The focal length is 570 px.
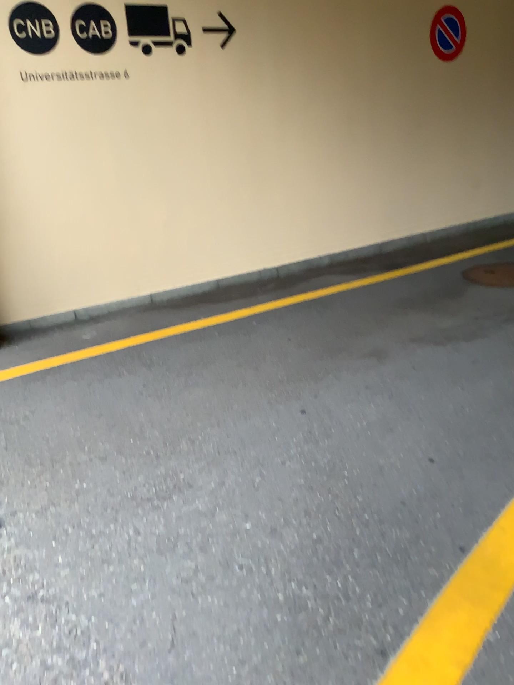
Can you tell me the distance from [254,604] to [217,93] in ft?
13.3

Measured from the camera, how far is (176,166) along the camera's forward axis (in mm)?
4617

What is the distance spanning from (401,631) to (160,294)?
12.1ft

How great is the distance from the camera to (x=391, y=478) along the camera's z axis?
2.19 meters

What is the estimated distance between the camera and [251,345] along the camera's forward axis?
371cm

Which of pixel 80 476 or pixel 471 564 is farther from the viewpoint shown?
pixel 80 476

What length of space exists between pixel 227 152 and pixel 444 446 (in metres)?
3.32

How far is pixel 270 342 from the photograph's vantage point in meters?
3.73

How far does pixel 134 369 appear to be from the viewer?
347 cm

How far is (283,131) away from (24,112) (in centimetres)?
214

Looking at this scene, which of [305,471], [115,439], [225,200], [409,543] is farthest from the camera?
[225,200]

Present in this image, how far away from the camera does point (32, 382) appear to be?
132 inches

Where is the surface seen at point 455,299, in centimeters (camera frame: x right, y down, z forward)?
(152, -27, 433)

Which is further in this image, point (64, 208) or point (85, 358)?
point (64, 208)

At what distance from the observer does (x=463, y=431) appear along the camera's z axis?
248 cm

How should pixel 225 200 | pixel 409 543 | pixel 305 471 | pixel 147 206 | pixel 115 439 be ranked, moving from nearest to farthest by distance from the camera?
pixel 409 543, pixel 305 471, pixel 115 439, pixel 147 206, pixel 225 200

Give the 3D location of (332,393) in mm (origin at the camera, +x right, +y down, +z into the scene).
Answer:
(395, 303, 2943)

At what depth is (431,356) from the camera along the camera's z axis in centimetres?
332

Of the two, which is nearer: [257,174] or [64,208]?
[64,208]

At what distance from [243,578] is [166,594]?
0.24 m

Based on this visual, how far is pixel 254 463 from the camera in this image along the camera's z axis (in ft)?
7.79

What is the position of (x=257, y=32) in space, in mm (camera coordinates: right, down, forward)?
(10, -2480, 4637)

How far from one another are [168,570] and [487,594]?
97 centimetres
